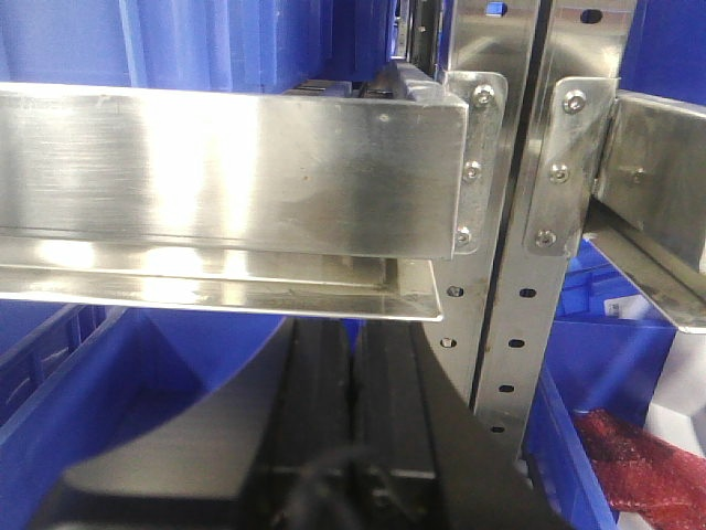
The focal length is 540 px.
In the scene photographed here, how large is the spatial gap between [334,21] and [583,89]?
1.402ft

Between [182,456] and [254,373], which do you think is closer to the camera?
[182,456]

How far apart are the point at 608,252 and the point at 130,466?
363 millimetres

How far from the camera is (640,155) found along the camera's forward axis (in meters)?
0.327

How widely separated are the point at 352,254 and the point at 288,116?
6.8 cm

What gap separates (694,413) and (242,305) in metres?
0.896

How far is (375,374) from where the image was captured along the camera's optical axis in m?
0.089

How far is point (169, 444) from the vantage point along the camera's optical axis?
0.067 metres

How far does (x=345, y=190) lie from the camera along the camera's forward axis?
234 mm

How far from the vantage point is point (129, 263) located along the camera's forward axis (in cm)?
26.7

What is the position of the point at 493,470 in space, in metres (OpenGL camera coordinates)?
(0.019, -0.029, -0.068)

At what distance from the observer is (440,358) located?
445mm

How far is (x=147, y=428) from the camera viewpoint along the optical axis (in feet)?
2.689

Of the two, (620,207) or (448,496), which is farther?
(620,207)

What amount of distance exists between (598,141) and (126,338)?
0.740m

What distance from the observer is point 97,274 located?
0.890 ft

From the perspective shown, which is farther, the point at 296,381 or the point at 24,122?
the point at 24,122

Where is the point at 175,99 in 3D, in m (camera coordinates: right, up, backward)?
(-0.066, 0.057, -0.220)

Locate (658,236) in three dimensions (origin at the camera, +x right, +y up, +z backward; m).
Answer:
(0.185, 0.002, -0.319)

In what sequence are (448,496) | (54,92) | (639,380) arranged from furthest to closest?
(639,380) → (54,92) → (448,496)

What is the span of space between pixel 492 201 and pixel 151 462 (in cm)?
35.0

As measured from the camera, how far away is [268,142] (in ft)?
0.740

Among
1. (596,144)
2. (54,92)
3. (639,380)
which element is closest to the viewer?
(54,92)
